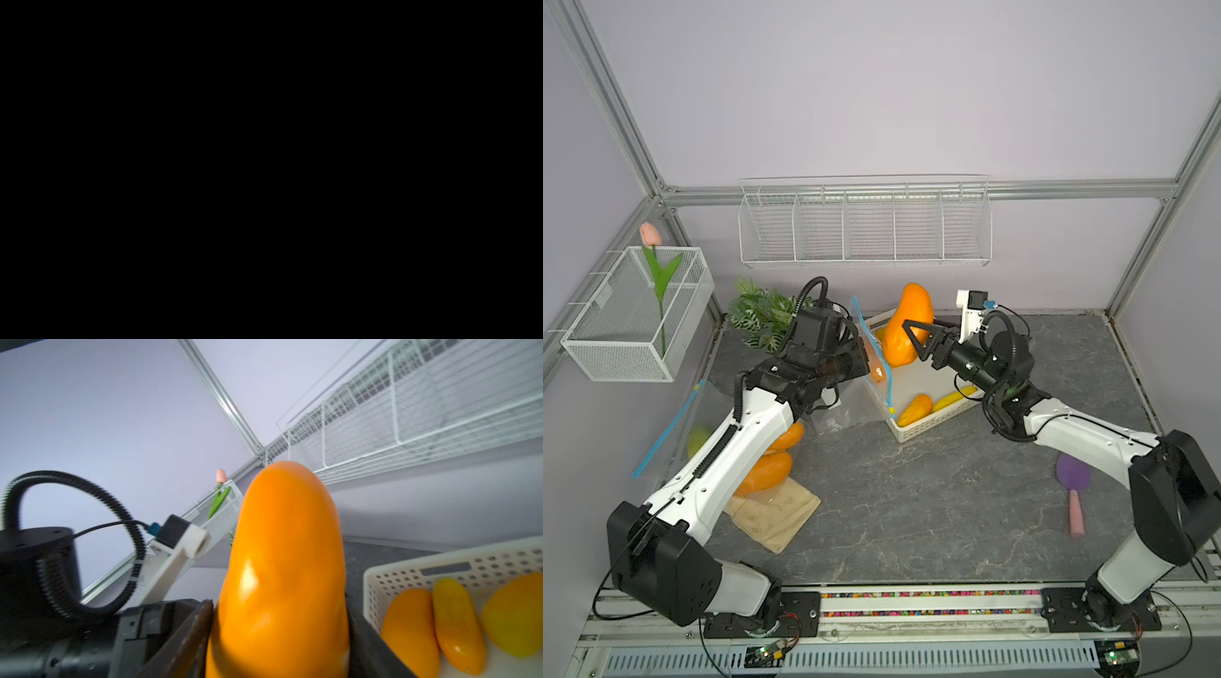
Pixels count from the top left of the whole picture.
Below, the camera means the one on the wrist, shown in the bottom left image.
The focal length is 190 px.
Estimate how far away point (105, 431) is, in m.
0.553
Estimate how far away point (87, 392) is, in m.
0.545
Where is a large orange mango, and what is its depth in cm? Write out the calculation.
Location: (287, 563)
Edges: (228, 569), (345, 569)
Size in pixels = 345 - 228 = 117 px
Actual size: about 4.7 cm
Distance from the camera = focal length * actual size / size in pixels = 190 * 4.7 / 117 = 7.6 cm
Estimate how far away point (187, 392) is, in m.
0.675
